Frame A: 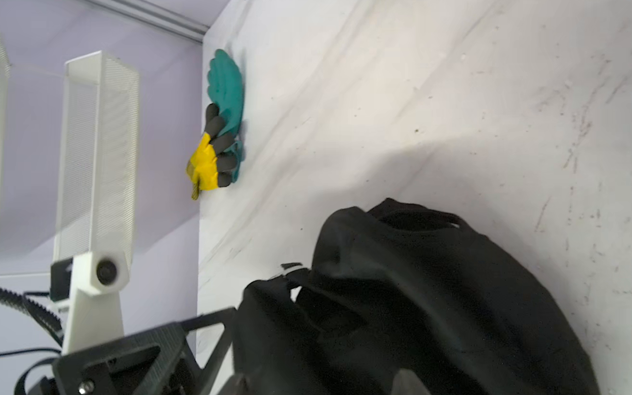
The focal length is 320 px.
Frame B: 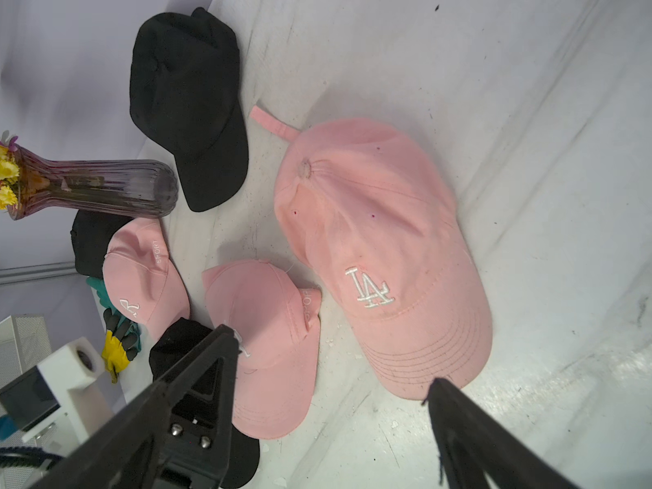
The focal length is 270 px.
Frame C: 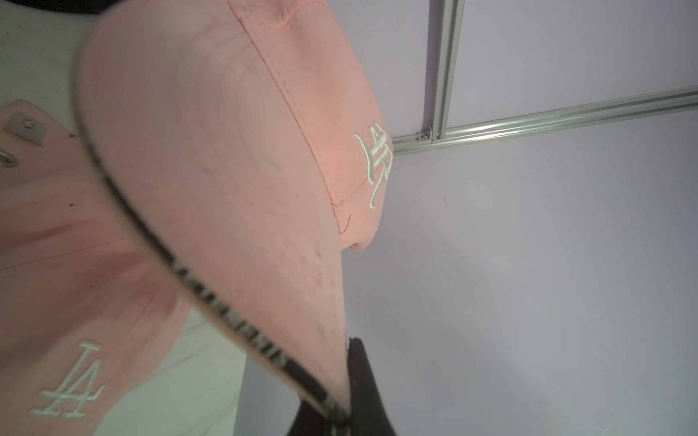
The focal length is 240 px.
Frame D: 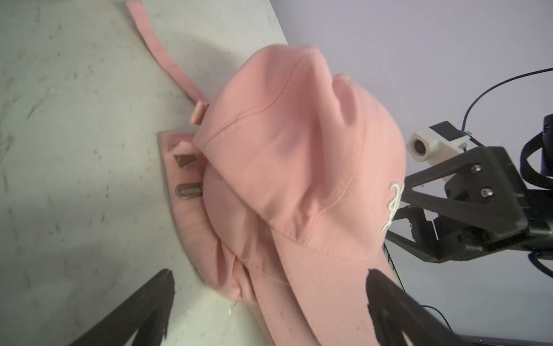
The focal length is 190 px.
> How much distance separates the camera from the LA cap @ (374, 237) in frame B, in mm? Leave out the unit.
228
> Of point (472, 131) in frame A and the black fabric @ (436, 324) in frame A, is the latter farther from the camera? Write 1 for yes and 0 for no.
0
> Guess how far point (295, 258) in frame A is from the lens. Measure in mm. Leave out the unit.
390
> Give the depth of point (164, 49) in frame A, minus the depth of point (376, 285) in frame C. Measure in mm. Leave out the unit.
199
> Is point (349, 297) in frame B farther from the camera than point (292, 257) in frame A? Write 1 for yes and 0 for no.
0
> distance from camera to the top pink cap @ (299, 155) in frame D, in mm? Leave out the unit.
119
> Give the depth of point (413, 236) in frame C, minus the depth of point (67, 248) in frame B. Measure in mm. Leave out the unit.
-177
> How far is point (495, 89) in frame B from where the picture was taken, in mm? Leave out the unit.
248
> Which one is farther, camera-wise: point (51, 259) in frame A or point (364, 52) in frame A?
point (51, 259) in frame A
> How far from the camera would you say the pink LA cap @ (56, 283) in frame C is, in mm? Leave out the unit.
159
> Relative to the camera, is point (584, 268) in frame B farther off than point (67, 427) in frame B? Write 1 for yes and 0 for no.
1
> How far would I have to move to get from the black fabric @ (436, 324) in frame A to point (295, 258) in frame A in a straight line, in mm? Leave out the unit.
239
